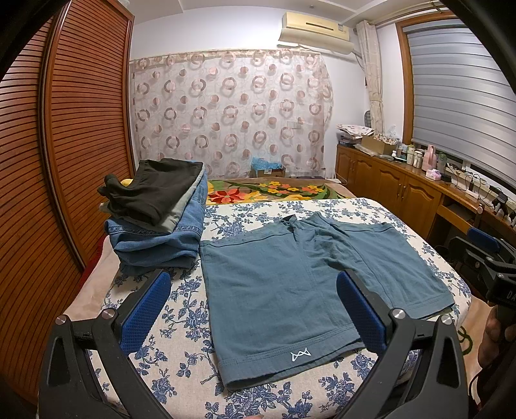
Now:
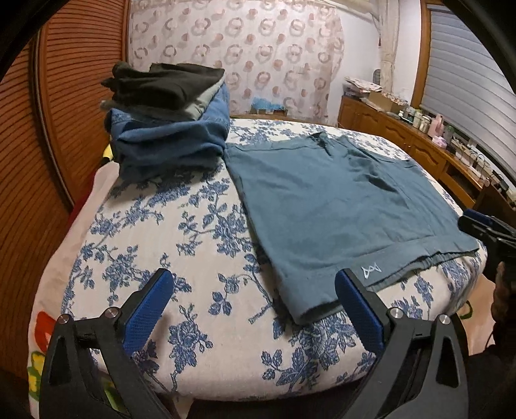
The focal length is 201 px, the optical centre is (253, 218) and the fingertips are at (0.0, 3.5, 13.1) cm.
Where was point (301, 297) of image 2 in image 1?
[229, 373]
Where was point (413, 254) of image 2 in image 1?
[352, 336]
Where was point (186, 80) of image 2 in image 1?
[160, 198]
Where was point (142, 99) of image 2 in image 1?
[129, 213]
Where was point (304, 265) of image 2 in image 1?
[242, 351]
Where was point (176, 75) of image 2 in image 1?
[152, 192]
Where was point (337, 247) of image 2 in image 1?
[275, 336]
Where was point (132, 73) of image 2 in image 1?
[119, 191]
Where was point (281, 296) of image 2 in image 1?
[219, 371]
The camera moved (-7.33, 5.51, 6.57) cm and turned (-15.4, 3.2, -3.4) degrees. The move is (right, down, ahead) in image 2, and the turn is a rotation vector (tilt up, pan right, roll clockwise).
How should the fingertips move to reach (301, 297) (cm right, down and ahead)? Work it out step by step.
Match in image 1: (229, 373)
Lens distortion: too large to triangulate
Depth by eye ≈ 12.5 cm
Right of the camera ≈ 3.3 cm
Down from the camera ≈ 5.4 cm
Offset = (right, down, depth) − fingertips = (3.3, 5.4, 12.5) − (0.0, 3.5, 13.1) = (3.3, 1.9, -0.6) cm
Between the fingers? maybe
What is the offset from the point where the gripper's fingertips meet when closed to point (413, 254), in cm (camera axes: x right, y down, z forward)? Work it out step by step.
Match in image 1: (352, 336)
Lens distortion: too large to triangulate
Depth by eye ≈ 16.7 cm
Right of the camera ≈ 17.8 cm
Down from the camera ≈ 4.0 cm
Offset = (right, down, depth) − fingertips = (17.8, 4.0, 16.7) − (0.0, 3.5, 13.1) = (17.8, 0.5, 3.6) cm
Between the fingers? no
